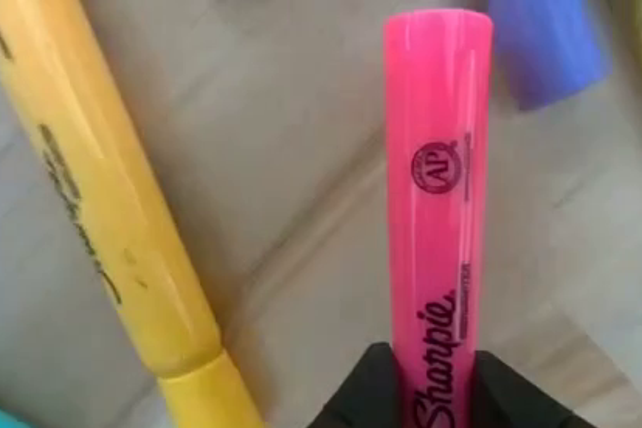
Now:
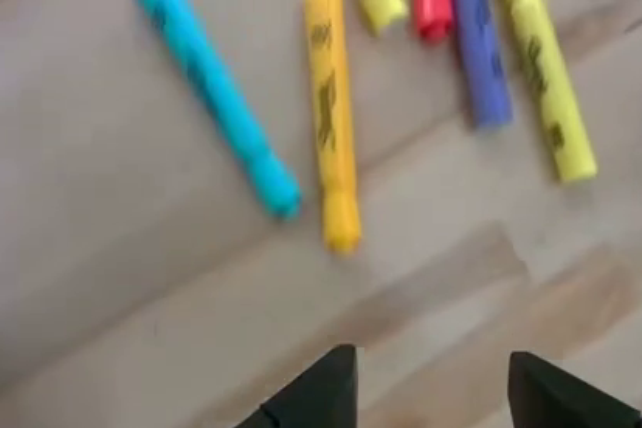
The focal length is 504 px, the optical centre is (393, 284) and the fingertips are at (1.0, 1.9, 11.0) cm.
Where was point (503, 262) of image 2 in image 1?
[590, 372]
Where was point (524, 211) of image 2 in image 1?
[618, 269]
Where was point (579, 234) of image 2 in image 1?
out of view
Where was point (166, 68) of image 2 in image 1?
out of view
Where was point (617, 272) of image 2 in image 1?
out of view
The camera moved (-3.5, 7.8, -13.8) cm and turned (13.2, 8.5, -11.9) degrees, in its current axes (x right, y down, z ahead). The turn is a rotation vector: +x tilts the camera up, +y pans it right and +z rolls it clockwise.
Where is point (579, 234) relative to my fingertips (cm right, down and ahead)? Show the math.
Same point in image 1: out of view, so can't triangulate
Depth by eye: about 26.7 cm
Right of the camera = (x - centre x) * depth / focal length = (579 - 393) * 26.7 / 504 = 9.9 cm
Down from the camera = (y - centre y) * depth / focal length = (234 - 284) * 26.7 / 504 = -2.6 cm
From the fingertips = (right, down, depth) - fingertips = (9.9, -2.6, 26.7) - (1.0, 1.9, 11.0) = (8.9, -4.5, 15.7) cm
Would closing now pinch that exact spot? no
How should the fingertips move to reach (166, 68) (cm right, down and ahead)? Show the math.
Same point in image 1: out of view, so can't triangulate
Depth by eye: about 22.6 cm
Right of the camera: about -10.3 cm
Down from the camera: about -9.8 cm
From the fingertips = (right, down, depth) - fingertips = (-10.3, -9.8, 22.6) - (1.0, 1.9, 11.0) = (-11.3, -11.7, 11.6) cm
Would closing now pinch that exact spot? no
